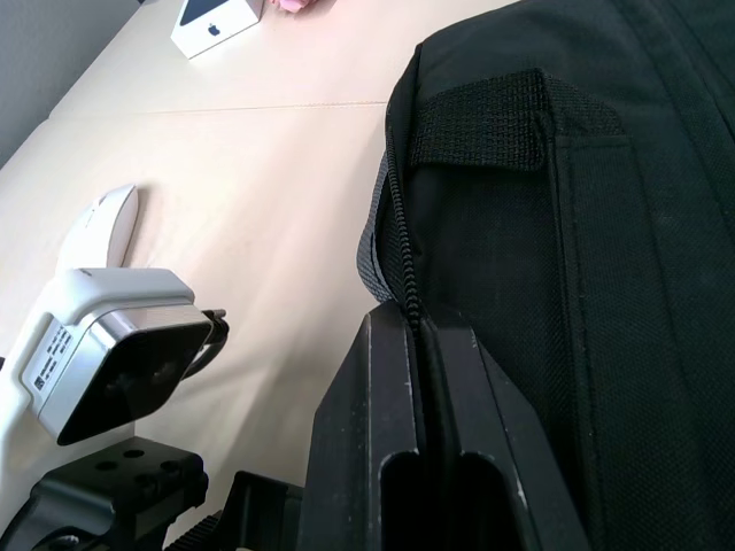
the point at [294, 348] or the point at [61, 309] farther away: point at [294, 348]
distance the point at [679, 168] to the point at [633, 61] (centimeters): 6.0
the point at [633, 61] depth (centimeters): 15.7
z offset the point at [309, 313] from the point at [679, 168] (centimeters): 9.5
nearer the camera, the point at [288, 280] or the point at [588, 57]: point at [588, 57]
